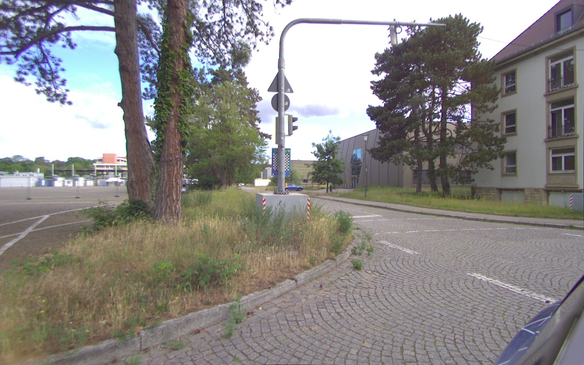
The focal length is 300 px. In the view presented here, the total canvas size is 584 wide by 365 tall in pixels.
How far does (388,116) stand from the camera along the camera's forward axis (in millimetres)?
28212

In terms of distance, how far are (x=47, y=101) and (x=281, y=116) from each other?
10.3 metres

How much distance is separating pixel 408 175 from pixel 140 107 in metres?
39.6

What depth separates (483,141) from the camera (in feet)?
81.6

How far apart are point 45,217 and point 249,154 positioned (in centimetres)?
2620

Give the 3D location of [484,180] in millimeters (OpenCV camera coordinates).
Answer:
(19188, 178, 29509)

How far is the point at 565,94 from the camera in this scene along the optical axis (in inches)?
888

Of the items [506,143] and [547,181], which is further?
[506,143]

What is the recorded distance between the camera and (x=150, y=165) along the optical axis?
29.1 feet

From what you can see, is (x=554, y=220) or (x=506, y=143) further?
(x=506, y=143)

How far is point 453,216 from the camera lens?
1441 cm

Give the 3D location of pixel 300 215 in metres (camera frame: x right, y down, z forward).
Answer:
(0.33, 0.95, 8.08)

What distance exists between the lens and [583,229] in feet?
34.0

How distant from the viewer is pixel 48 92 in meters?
12.1

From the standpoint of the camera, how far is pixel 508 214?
14.2 m

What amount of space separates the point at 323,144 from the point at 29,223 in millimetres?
30801

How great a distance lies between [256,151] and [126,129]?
1094 inches

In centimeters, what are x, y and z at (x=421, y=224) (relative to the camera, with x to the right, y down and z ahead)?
(469, 153, 1064)

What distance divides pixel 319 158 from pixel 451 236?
2782 centimetres

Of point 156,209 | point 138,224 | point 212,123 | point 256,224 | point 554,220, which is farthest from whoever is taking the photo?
point 212,123

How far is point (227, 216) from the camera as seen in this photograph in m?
8.55

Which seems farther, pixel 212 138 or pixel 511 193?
pixel 212 138

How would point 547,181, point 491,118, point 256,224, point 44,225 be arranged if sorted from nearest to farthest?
1. point 256,224
2. point 44,225
3. point 547,181
4. point 491,118
